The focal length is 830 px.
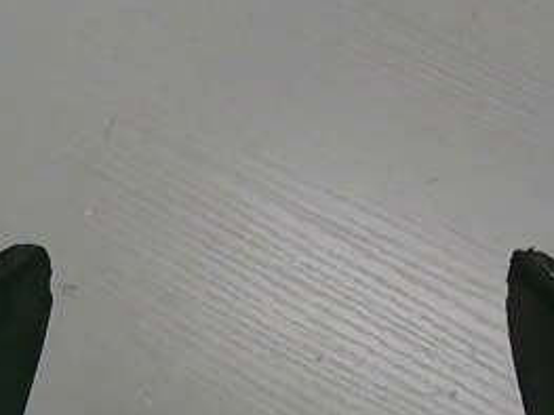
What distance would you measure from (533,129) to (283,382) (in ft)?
0.474

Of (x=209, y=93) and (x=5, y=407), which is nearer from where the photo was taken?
(x=5, y=407)

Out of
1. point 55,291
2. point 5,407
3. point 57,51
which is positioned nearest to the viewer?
point 5,407

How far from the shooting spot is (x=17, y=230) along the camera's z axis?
30.2 centimetres

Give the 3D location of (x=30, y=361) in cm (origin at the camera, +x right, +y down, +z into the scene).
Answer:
(-4.2, 2.6, 14.5)

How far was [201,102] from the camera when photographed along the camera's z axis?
1.062ft

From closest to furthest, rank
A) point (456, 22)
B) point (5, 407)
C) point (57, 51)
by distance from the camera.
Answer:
point (5, 407) → point (57, 51) → point (456, 22)

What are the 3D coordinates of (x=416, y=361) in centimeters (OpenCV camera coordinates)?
(5.1, 5.6, 30.2)

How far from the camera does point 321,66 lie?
1.093 ft

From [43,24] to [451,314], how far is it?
19.5 cm

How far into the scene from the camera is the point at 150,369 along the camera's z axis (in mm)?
293

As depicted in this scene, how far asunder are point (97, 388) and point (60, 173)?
0.080m

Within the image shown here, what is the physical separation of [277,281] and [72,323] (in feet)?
0.242

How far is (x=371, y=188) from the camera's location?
0.320m

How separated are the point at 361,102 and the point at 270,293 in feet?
0.282

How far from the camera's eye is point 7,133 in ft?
1.026

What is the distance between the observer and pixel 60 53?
0.324m

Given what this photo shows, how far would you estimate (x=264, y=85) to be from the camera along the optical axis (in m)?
0.328

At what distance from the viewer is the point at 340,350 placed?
0.986 ft

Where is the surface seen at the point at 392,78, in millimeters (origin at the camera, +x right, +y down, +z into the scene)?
(47, -53, 335)

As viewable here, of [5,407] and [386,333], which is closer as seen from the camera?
[5,407]

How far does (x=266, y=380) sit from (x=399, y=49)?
0.144 meters
